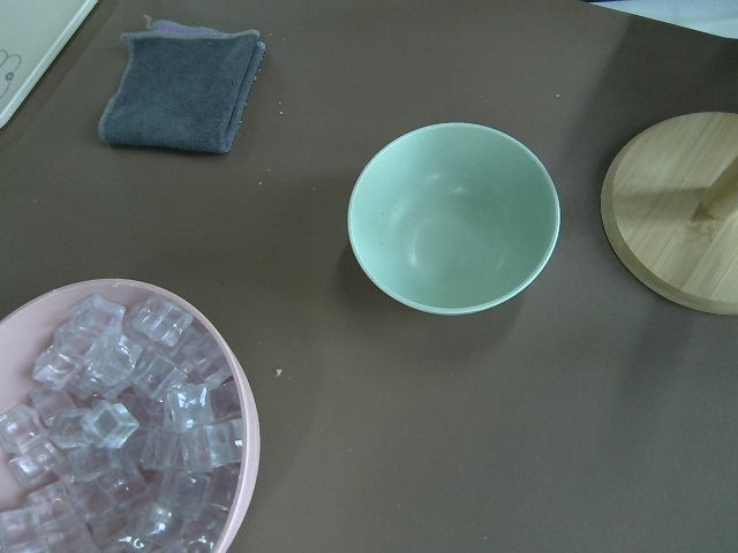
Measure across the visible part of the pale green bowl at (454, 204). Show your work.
Physical size ≈ 13.4 cm
Edge pixels: (348, 218), (559, 218)
Size in pixels = 559 − 348 = 211 px
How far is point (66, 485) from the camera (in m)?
0.34
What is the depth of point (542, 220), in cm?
34.2
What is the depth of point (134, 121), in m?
0.46
